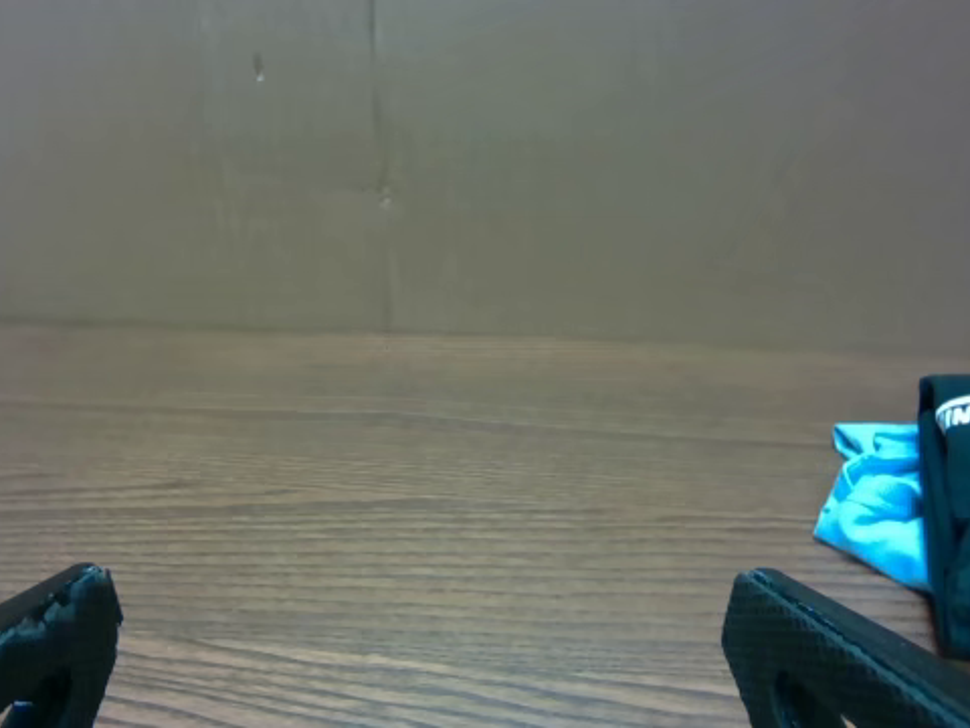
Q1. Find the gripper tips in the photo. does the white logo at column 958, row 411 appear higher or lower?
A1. higher

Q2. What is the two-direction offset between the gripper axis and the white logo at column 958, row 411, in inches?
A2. 11.4 in right and 3.9 in down

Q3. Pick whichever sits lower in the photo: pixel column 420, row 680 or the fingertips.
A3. pixel column 420, row 680

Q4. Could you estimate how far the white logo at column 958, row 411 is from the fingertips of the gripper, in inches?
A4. ~15.3 in

